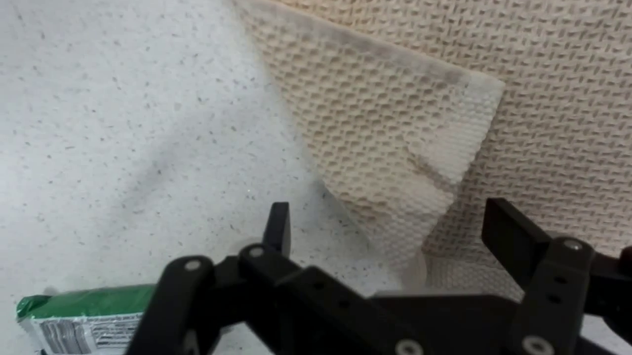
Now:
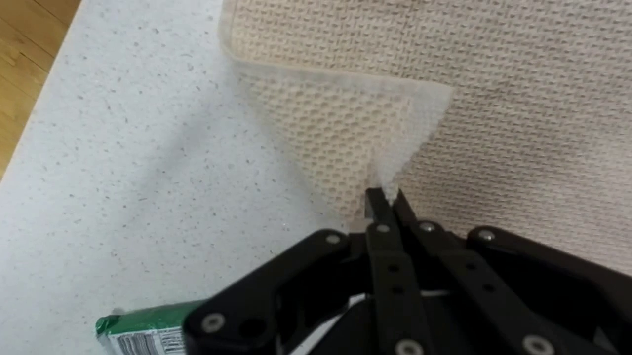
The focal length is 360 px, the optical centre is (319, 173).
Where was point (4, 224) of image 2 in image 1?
out of view
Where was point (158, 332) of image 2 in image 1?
[88, 320]
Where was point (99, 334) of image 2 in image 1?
[21, 318]
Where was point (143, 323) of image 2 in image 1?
[72, 308]
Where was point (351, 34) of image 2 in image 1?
out of view
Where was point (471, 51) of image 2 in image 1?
out of view
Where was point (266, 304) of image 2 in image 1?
on the gripper
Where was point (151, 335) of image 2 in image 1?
[80, 323]
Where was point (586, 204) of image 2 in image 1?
out of view
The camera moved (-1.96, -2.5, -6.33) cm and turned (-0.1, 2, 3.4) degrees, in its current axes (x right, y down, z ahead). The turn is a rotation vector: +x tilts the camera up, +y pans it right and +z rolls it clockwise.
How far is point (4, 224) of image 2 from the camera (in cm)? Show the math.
Match in image 1: out of view, so can't triangulate
Depth by eye ≈ 28.5 cm
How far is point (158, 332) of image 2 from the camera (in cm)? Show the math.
Match in image 1: (88, 320)
Lens distortion: small
With the camera's turn undone = (88, 320) rotated by (0.1, -2, -3.4) degrees = (79, 337)
Parallax in x = 79 − 158 = -79 px
Pixels from centre = 79 − 319 = -240 px
Depth = (focal length × move right − pixels from centre × move ahead) / parallax = (360 × (-1.96) − (-240) × (-6.33)) / (-79) = (-705.6 − 1519.2) / (-79) = -2224.8 / (-79) = 28.2 cm
